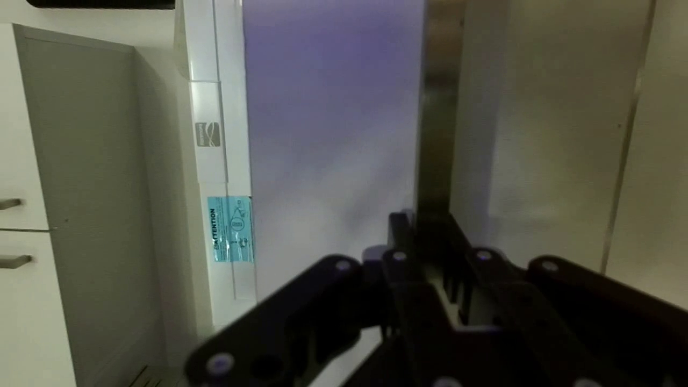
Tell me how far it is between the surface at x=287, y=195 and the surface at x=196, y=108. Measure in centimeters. 33.7 cm
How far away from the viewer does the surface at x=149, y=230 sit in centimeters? 101.3 cm
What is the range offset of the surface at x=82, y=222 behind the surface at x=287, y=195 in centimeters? 56.5 cm
